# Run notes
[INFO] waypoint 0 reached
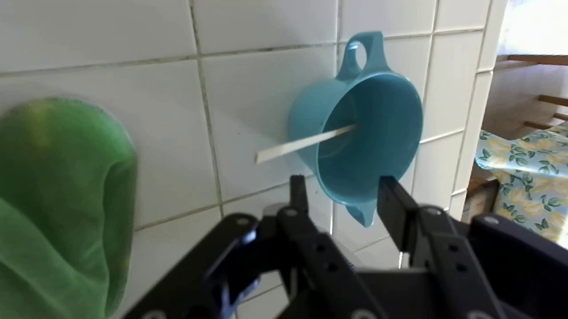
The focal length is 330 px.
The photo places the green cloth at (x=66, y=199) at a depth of 0.186 m.
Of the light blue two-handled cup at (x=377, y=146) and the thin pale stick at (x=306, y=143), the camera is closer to the thin pale stick.
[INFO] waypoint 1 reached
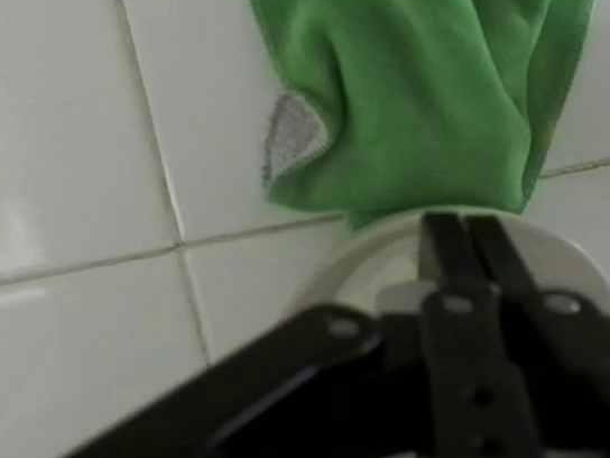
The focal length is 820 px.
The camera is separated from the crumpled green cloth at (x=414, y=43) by 0.276 m.
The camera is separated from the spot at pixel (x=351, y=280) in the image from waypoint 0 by 0.081 m.
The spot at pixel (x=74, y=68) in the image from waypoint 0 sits 0.181 m from the camera.
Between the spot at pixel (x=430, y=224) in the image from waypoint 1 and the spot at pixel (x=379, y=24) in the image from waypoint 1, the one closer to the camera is the spot at pixel (x=430, y=224) in the image from waypoint 1.
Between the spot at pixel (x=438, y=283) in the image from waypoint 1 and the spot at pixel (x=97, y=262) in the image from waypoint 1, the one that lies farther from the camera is the spot at pixel (x=97, y=262) in the image from waypoint 1.
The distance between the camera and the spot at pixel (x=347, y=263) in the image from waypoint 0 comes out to 0.090 m.
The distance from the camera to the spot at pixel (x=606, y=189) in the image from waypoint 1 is 0.323 m.
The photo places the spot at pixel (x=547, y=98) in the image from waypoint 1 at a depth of 0.296 m.
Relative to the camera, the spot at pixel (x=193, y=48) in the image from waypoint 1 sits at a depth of 0.295 m.
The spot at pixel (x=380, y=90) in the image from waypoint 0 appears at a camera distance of 0.240 m.
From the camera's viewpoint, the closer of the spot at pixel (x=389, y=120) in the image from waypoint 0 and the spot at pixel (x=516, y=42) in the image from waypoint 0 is the spot at pixel (x=389, y=120) in the image from waypoint 0.
